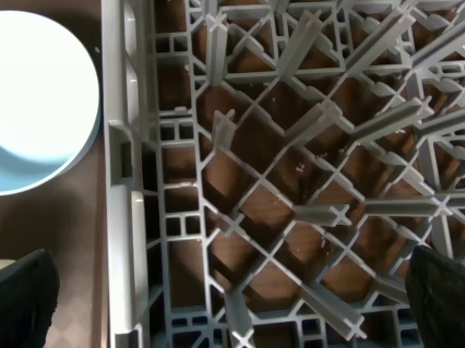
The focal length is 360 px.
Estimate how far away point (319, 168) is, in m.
0.272
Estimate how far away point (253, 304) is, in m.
0.253
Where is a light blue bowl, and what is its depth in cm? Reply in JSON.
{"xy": [1, 119], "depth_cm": 26.5}
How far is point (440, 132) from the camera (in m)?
0.260
